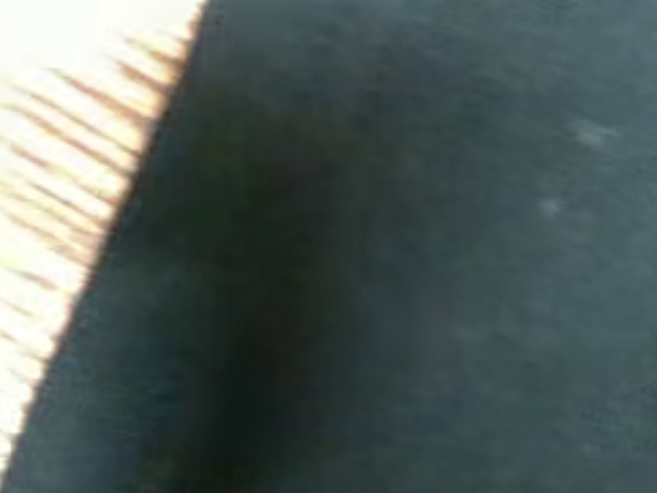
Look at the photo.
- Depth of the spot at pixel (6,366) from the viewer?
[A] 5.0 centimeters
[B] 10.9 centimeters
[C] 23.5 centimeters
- B
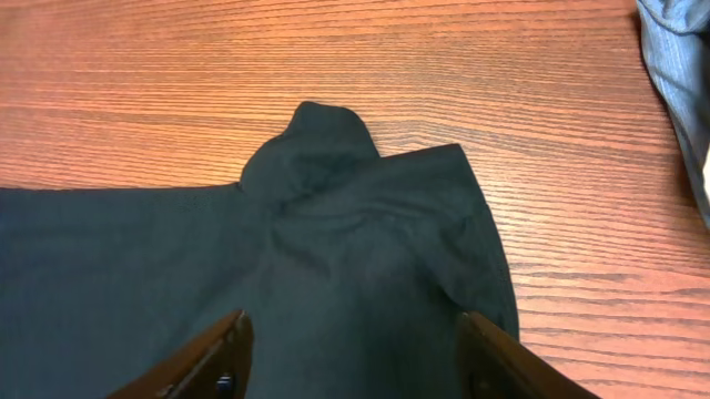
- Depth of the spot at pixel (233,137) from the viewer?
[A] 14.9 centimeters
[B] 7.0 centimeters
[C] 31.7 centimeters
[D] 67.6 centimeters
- C
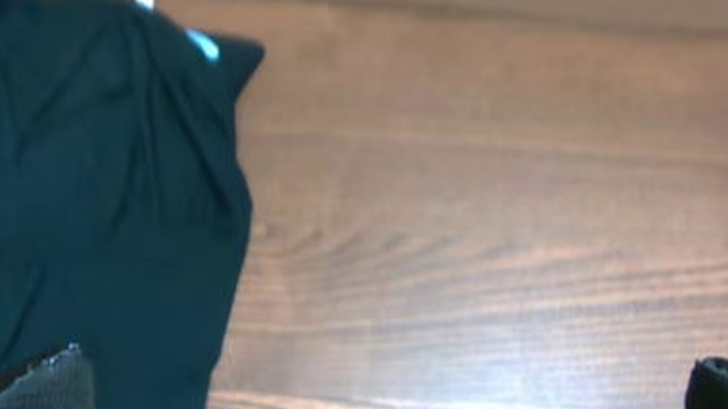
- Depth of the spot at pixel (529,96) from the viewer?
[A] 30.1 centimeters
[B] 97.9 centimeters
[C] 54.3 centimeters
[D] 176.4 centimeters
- C
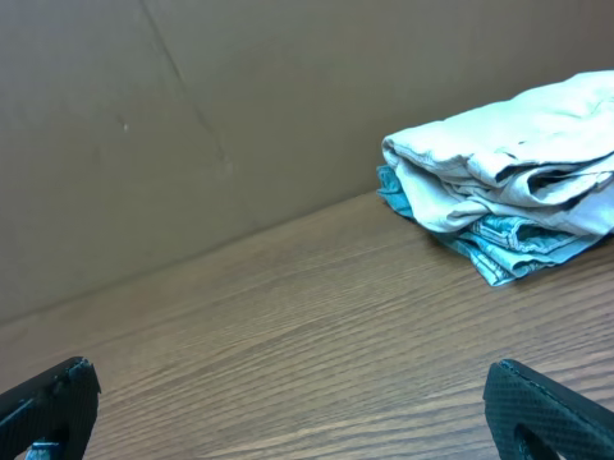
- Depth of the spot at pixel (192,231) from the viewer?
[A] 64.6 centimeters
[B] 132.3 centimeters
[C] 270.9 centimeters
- A
